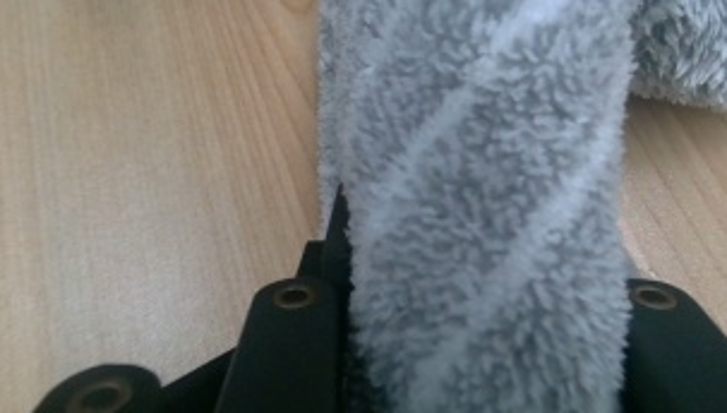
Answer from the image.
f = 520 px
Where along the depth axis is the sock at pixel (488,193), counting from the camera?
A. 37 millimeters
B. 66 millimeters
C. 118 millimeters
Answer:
B
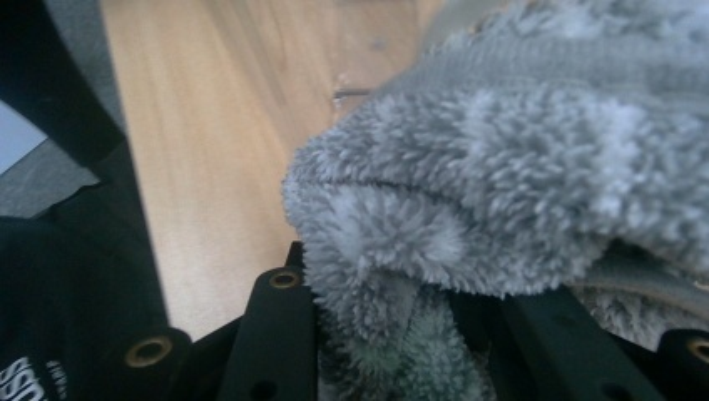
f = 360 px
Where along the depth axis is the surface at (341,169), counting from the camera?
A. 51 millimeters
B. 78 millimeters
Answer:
B
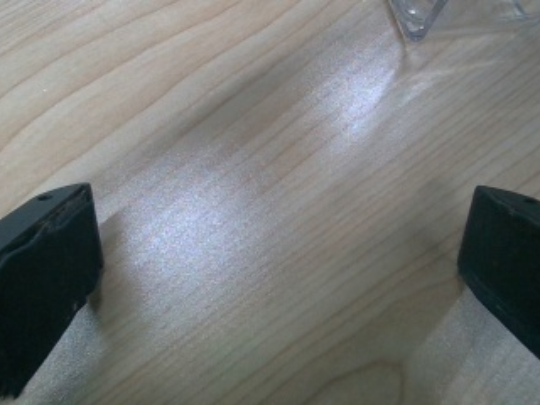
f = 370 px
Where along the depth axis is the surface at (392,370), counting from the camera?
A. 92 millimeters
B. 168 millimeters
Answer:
A
